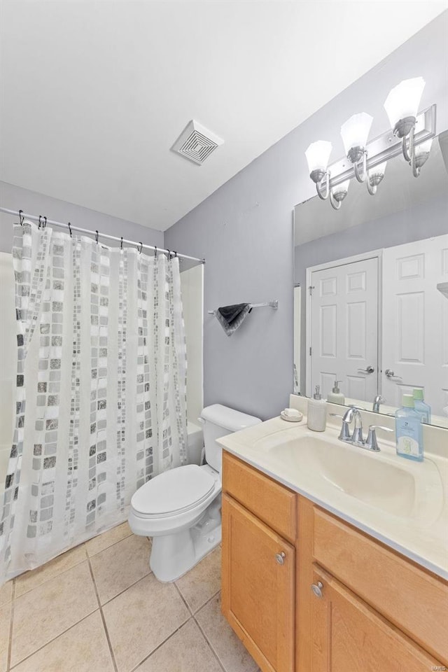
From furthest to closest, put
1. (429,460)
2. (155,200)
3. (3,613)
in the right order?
(155,200) > (3,613) > (429,460)

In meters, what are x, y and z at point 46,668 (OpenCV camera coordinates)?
(-0.67, 1.25, 0.92)

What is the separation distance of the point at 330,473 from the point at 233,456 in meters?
0.38

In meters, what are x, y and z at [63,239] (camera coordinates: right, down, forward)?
(-0.92, -0.55, 1.40)

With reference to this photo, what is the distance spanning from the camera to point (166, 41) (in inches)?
37.2

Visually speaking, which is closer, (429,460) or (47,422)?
(429,460)

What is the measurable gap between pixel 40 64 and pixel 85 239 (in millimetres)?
712

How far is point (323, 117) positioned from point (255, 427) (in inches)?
59.9

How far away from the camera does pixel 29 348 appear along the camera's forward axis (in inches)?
51.5

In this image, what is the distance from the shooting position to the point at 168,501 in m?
1.27

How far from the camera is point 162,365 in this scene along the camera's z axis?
1.75 meters

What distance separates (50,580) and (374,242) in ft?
7.38

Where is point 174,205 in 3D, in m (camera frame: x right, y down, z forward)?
(-0.41, -1.09, 2.04)

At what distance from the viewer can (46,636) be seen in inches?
40.0

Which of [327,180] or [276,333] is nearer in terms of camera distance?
[327,180]

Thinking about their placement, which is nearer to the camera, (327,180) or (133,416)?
(327,180)

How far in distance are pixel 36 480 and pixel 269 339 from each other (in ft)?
4.92

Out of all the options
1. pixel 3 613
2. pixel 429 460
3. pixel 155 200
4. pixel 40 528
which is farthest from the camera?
pixel 155 200

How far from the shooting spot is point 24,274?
126 cm

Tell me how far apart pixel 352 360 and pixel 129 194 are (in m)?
1.94

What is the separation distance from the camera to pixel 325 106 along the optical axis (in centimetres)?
118

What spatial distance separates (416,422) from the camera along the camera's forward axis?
837 millimetres

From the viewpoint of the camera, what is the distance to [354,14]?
2.83 feet
